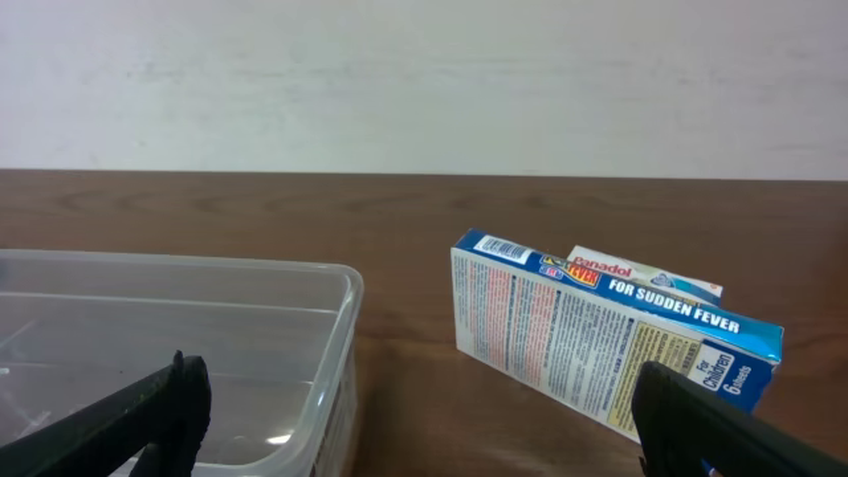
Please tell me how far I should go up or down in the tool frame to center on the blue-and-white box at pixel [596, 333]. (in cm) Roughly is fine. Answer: Down by 7 centimeters.
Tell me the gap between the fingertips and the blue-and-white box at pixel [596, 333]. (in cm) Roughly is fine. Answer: ~17 centimeters.
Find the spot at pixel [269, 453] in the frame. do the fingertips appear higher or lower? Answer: Higher.
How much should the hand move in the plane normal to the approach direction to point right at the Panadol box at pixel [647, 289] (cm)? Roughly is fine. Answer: Right by 12 centimeters, down by 5 centimeters.
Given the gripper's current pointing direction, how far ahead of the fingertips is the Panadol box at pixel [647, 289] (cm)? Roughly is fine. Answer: ~12 centimeters.
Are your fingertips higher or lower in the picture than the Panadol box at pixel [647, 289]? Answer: Lower.
